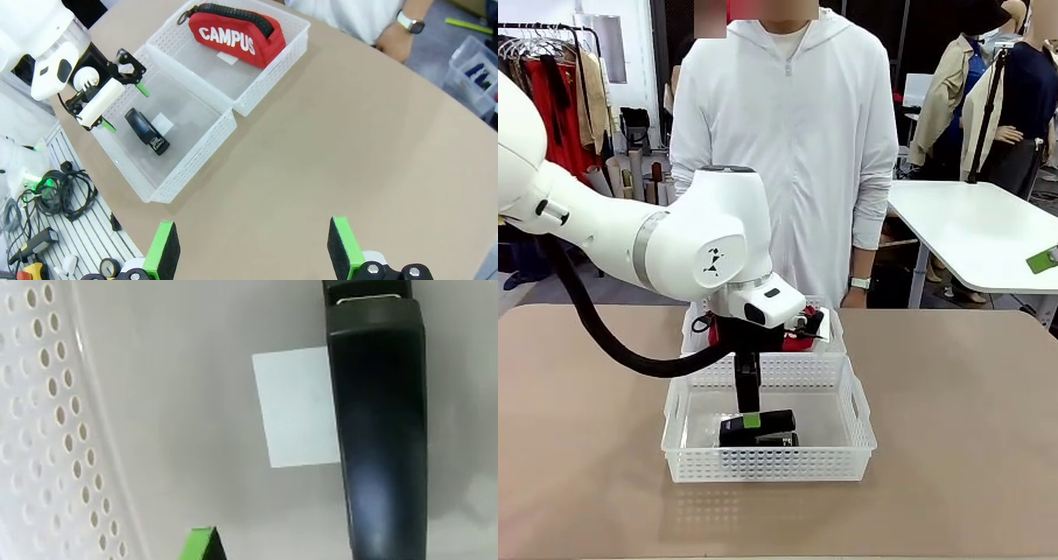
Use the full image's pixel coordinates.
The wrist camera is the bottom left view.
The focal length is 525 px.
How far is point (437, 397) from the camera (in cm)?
20.9
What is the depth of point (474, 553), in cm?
22.9
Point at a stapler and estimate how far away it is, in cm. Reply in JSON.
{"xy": [378, 441], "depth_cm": 16.2}
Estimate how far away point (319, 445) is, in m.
0.217
